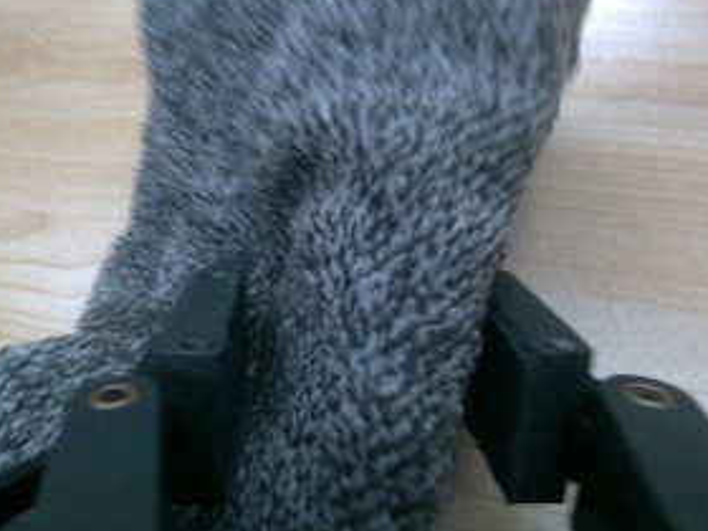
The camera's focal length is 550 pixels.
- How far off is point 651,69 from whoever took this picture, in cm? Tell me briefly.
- The camera is separated from point 651,69 by 14.7cm.
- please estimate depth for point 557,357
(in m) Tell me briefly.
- The camera is separated from point 557,357 by 0.071m.
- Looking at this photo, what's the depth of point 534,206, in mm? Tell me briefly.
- Seen from the camera, point 534,206 lies at a depth of 136mm.
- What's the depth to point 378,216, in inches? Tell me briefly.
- From the lens, point 378,216 is about 2.9in away.
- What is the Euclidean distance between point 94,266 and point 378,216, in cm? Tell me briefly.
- Measured in 3D, the distance from point 94,266 to point 378,216 is 10.3cm.
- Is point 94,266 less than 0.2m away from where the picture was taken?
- Yes
